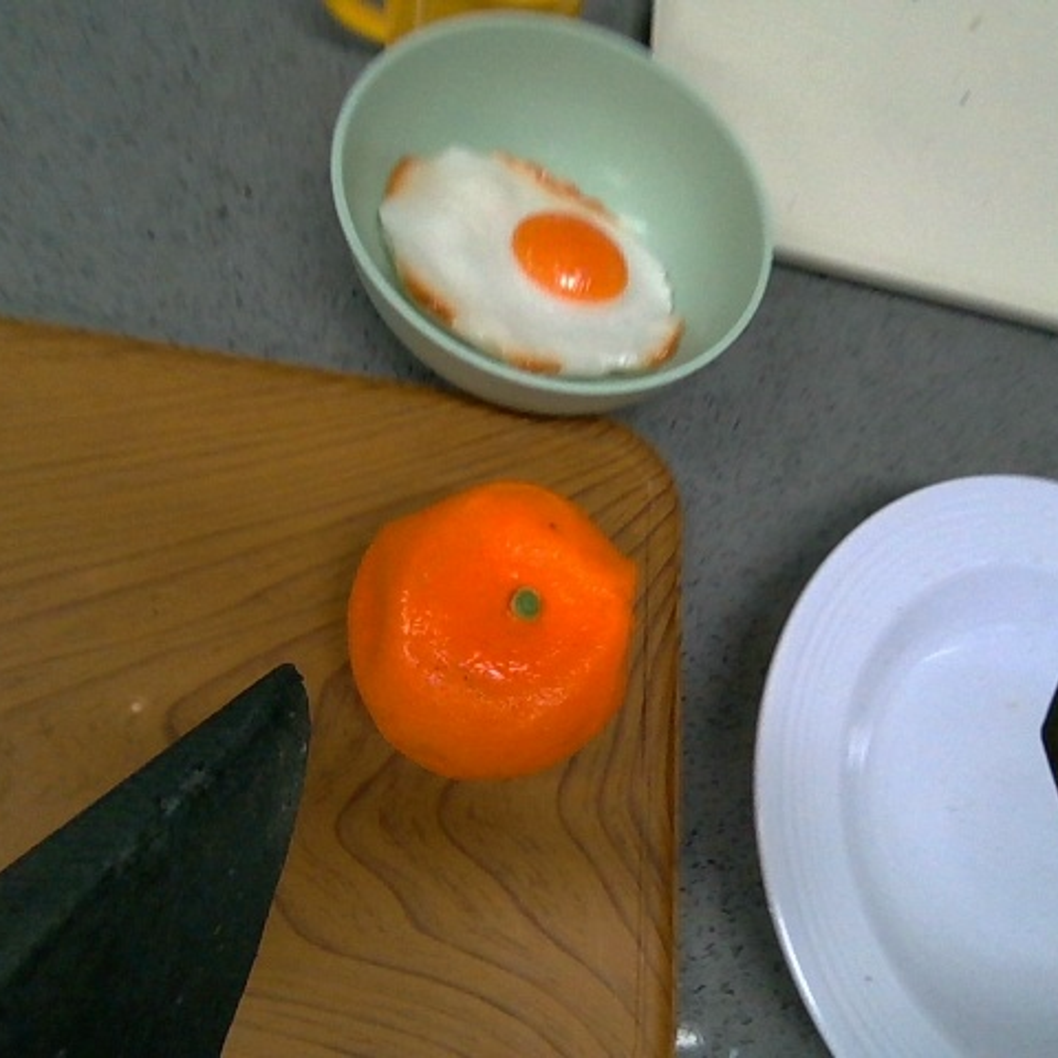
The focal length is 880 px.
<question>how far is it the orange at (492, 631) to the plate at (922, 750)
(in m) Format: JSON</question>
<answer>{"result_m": 0.168}</answer>
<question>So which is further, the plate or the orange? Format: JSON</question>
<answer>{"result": "plate"}</answer>
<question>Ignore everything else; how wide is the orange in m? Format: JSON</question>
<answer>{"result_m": 0.067}</answer>
